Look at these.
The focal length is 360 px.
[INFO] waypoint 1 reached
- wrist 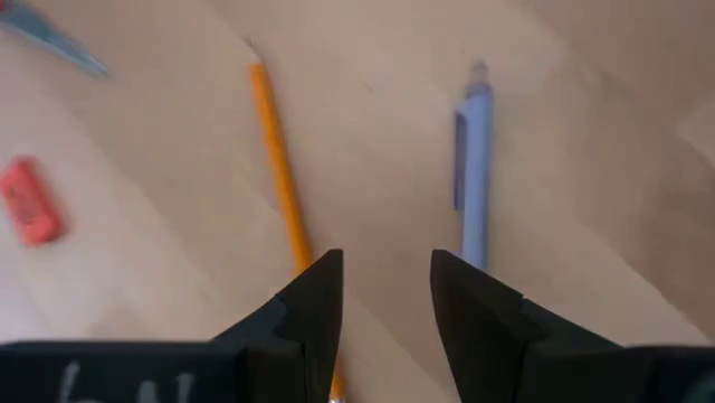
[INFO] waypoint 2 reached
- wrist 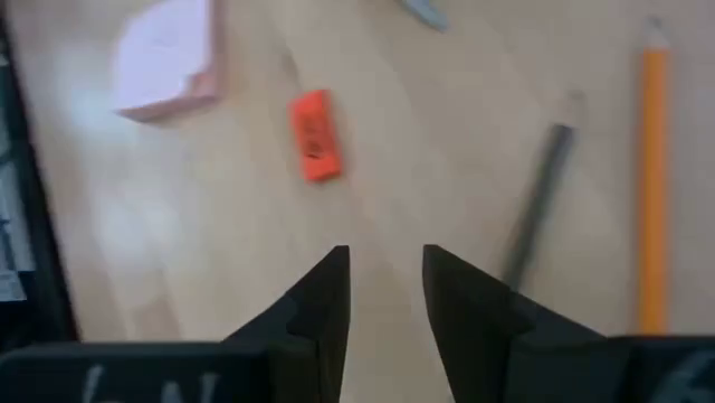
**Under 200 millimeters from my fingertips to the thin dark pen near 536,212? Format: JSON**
{"result": true}

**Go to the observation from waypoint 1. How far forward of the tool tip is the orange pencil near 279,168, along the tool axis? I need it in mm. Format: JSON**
{"result_mm": 72}

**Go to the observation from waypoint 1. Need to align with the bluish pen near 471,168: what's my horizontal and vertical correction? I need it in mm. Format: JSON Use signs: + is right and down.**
{"right_mm": 38, "down_mm": -15}

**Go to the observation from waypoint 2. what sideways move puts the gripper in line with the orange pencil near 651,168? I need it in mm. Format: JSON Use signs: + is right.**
{"right_mm": 108}

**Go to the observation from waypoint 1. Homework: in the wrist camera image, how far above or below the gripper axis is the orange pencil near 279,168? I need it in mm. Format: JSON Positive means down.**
{"down_mm": -10}

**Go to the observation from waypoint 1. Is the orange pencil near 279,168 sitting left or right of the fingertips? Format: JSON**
{"result": "left"}

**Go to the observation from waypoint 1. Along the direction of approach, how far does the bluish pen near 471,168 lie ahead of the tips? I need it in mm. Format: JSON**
{"result_mm": 53}

